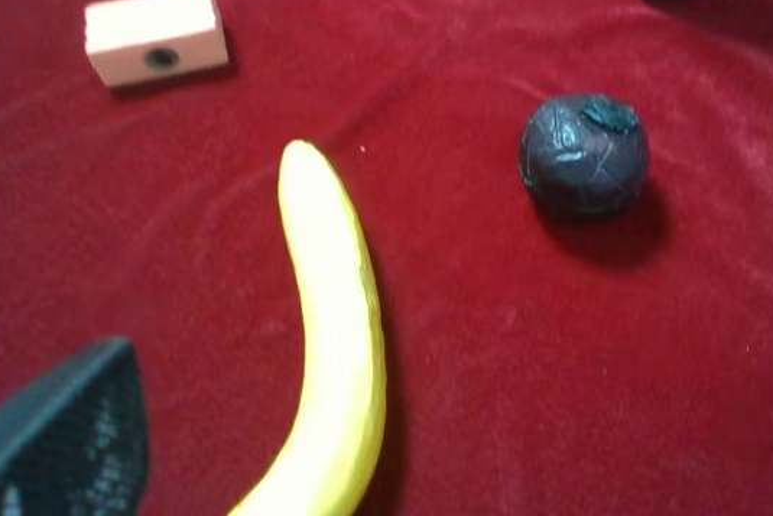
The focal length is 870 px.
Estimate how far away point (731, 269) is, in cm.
39.2
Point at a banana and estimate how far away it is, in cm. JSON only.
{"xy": [321, 471], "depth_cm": 32.0}
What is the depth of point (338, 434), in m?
0.33
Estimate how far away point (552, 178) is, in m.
0.38
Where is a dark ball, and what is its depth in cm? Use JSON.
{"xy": [584, 151], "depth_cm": 37.1}
